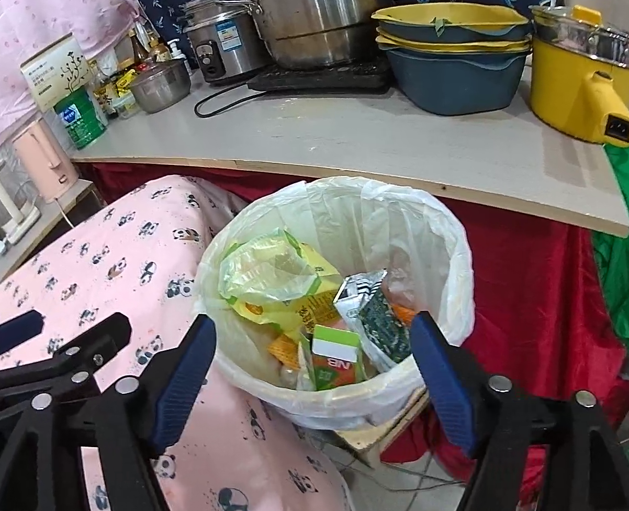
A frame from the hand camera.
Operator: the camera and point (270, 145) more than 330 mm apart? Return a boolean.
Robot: true
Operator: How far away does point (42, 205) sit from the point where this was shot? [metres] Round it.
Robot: ~0.74 m
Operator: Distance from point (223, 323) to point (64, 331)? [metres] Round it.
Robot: ~0.24 m
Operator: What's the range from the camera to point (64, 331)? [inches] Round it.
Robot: ~13 in
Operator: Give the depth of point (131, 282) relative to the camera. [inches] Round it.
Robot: ~14 in
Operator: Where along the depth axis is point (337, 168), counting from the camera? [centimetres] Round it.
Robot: ~36 cm
